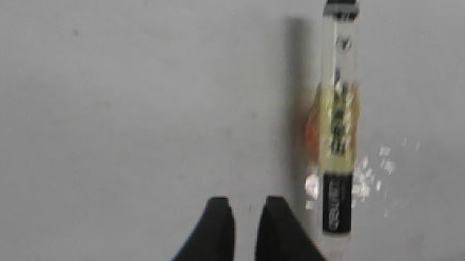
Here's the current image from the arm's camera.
Query: Please report the distance between the fingertips and the marker at (338, 129). In inches, please. Roughly is fine. Number only.
Result: 4
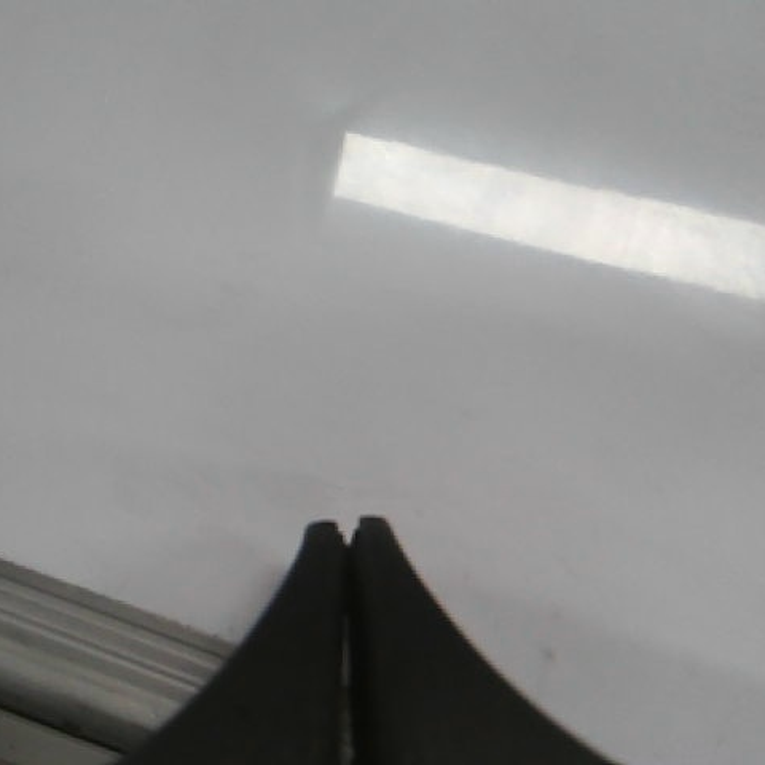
Query: Please report the distance between the fingertips and the board at (158, 239). In inches, please. Roughly is fine. Number only.
Result: 3
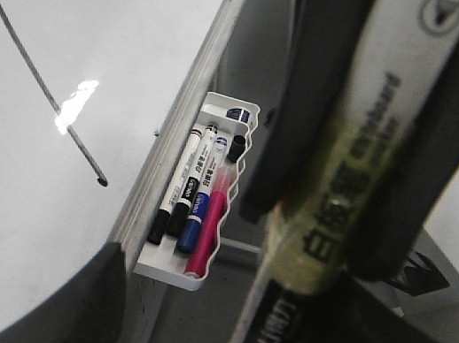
Query: Please report the distance between the fingertips and the white-and-black marker pen at (279, 337). In inches, please. Roughly is fine. Number only.
Result: 1
